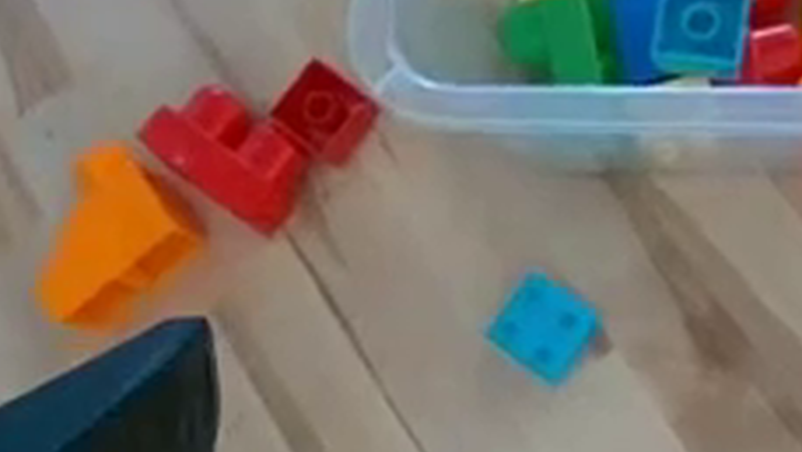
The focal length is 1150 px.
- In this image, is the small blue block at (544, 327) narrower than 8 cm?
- yes
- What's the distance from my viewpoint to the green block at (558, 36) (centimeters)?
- 44.0 cm
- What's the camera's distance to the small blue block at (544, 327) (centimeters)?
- 43.4 cm
